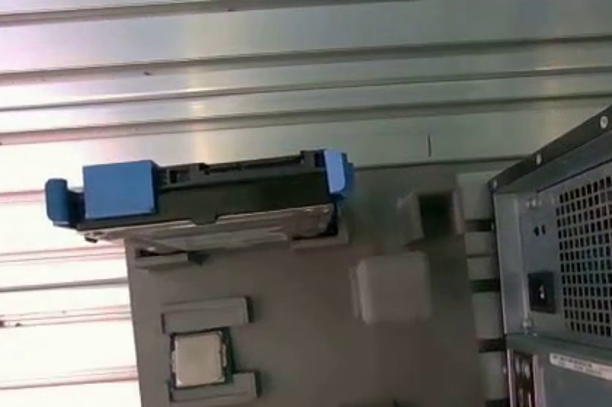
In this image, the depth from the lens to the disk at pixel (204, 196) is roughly 22.3 cm.
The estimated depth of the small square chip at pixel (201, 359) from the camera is 35.7 cm.
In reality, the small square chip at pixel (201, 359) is 3.4 cm wide.
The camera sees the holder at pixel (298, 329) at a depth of 36.8 cm.
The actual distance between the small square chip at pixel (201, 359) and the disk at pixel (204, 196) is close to 16.2 cm.
